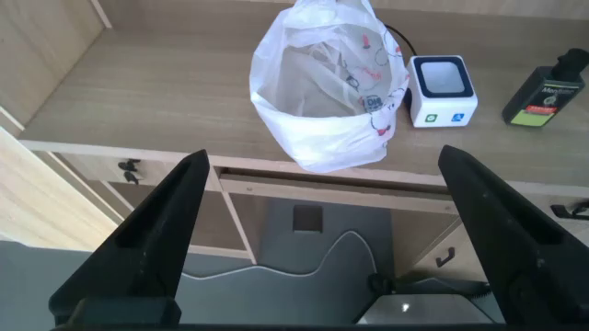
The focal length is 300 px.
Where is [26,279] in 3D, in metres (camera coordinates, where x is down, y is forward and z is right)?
(0.373, 1.085, -0.951)

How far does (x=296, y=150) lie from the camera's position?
1.353 feet

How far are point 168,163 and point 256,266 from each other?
0.66m

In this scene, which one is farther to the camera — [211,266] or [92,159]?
[211,266]

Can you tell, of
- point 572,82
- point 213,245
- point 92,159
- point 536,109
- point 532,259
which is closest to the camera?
point 532,259

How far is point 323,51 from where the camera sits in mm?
612

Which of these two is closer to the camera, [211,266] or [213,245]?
[213,245]

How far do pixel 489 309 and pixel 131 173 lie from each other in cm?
114.3

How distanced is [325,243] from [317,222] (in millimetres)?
87

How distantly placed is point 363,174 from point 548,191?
285 mm

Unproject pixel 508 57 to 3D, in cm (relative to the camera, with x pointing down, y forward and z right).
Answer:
(-24.4, 63.3, 44.5)

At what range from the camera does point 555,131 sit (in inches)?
20.49

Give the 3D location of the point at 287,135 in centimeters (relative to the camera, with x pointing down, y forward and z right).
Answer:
(-5.0, 40.1, -0.9)

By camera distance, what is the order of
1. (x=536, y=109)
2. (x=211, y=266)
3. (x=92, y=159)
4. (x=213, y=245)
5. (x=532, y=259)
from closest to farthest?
(x=532, y=259) → (x=536, y=109) → (x=92, y=159) → (x=213, y=245) → (x=211, y=266)

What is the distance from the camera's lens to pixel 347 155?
43.3 centimetres

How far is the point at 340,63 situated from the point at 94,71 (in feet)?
1.59

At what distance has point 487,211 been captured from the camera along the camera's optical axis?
0.10 meters

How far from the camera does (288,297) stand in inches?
40.84

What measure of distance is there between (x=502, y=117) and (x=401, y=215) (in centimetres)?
57.3

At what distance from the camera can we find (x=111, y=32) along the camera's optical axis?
2.199ft

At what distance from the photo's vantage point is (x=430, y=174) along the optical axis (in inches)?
18.47

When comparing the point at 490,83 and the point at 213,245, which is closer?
the point at 490,83

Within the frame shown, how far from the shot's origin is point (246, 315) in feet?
3.31
